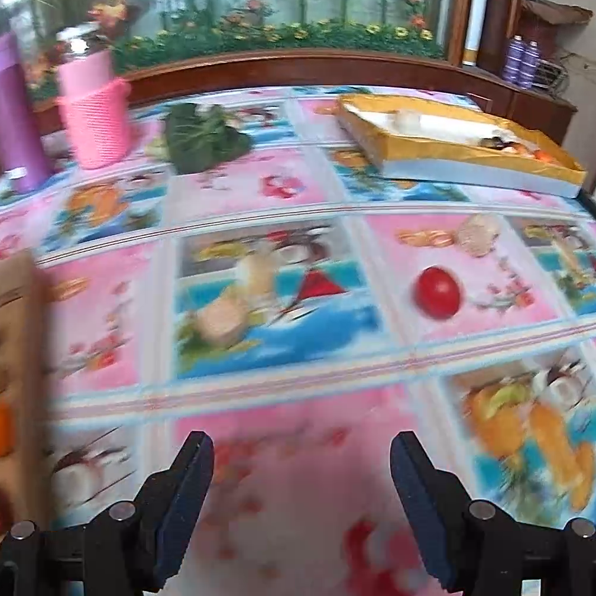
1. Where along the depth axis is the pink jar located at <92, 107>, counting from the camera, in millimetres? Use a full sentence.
The distance from the camera to the pink jar located at <92, 107> is 294 mm.
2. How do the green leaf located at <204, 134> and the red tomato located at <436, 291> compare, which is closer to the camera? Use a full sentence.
Weighing the green leaf located at <204, 134> against the red tomato located at <436, 291> for camera distance, the nearer is the red tomato.
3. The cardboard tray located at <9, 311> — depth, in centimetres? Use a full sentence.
The distance between the lens and the cardboard tray located at <9, 311> is 21.6 cm.
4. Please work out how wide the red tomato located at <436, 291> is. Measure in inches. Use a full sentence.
Edge to edge, the red tomato located at <436, 291> spans 1.3 in.
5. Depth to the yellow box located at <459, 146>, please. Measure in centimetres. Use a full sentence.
The yellow box located at <459, 146> lies at roughly 28.9 cm from the camera.
